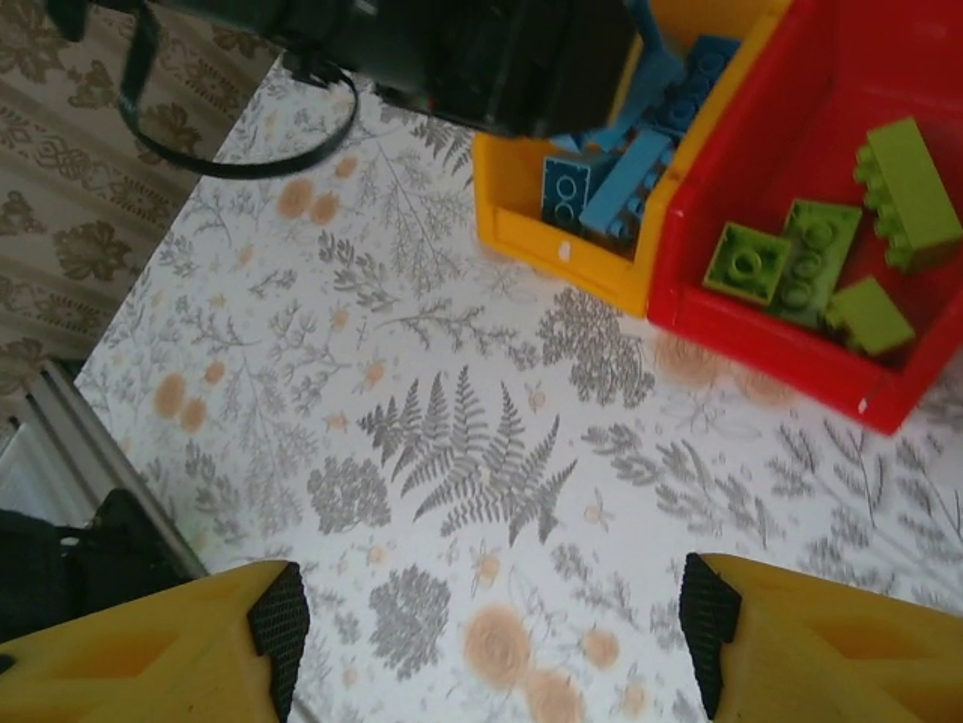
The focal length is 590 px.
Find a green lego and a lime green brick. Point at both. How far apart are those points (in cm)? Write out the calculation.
Green lego: pixel (918, 219), depth: about 25.5 cm
Lime green brick: pixel (750, 256), depth: about 28.1 cm
Difference in the image plane: about 6.4 cm
Depth difference = 28.1 - 25.5 = 2.6 cm
Distance = sqrt(difference in the image plane^2 + depth difference^2) = sqrt(6.4^2 + 2.6^2) = 6.9 cm
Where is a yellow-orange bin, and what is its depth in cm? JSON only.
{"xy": [513, 229], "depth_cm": 34.4}
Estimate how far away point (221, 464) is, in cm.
45.6
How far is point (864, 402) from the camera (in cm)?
24.5
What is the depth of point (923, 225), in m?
0.25
